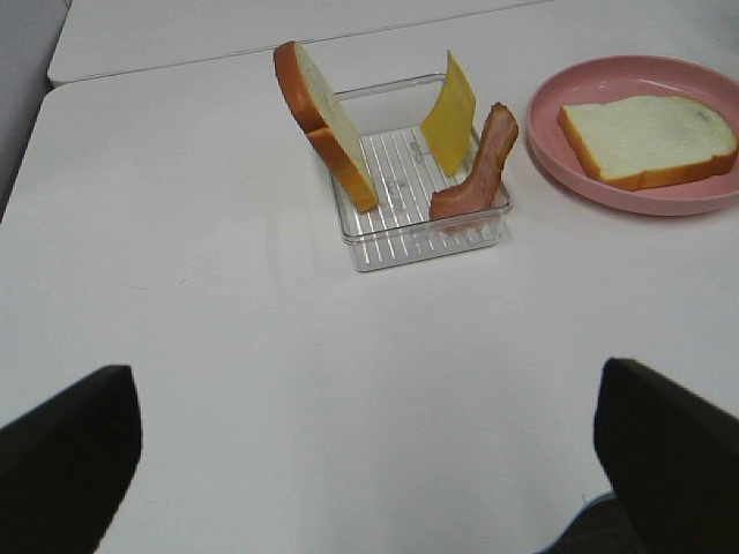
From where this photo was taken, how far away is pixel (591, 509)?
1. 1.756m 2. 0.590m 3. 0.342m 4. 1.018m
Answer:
3.
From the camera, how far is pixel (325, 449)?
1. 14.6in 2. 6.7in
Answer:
1.
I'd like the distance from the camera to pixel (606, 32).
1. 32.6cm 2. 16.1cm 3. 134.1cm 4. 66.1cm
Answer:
4.
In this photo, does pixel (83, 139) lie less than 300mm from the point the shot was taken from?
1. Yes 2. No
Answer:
2.
